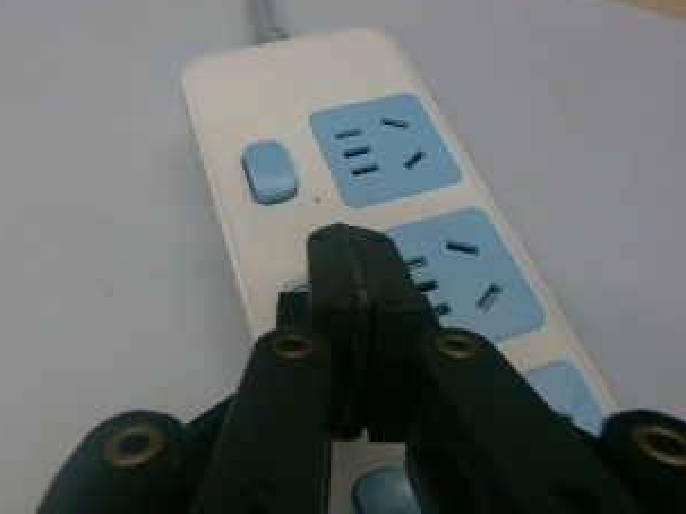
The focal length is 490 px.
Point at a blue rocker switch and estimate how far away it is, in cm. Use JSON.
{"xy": [266, 173], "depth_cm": 12.7}
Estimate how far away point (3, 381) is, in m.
0.129
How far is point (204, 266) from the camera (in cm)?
14.9
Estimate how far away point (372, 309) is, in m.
0.076
